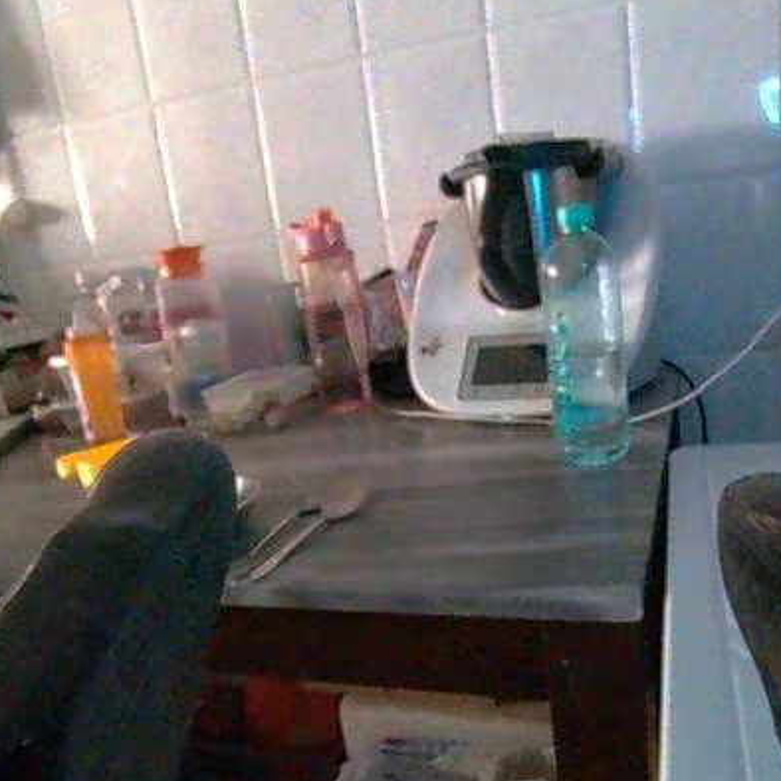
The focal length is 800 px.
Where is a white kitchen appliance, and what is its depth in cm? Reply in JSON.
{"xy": [476, 328], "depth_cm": 90.6}
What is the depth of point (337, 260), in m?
1.020
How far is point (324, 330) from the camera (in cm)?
104.9
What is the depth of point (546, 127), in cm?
105.8
